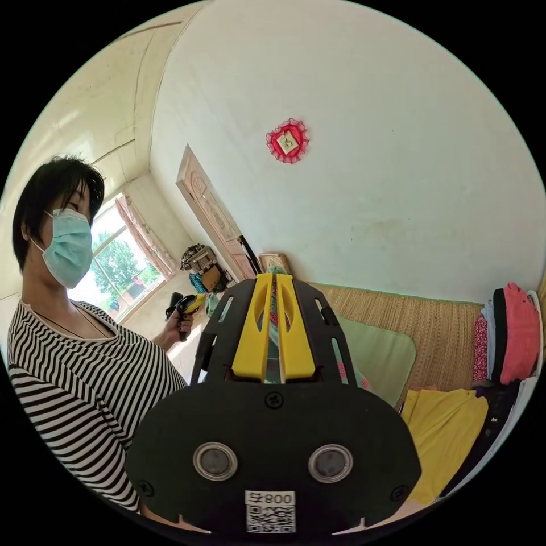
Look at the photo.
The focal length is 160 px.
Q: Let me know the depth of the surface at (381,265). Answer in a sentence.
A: The surface at (381,265) lies at roughly 0.77 m from the camera.
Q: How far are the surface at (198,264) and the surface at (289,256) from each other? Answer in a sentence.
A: The direct distance between the surface at (198,264) and the surface at (289,256) works out to 1.72 m.
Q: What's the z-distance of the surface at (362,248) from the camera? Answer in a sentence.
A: The distance from the camera to the surface at (362,248) is 0.80 m.
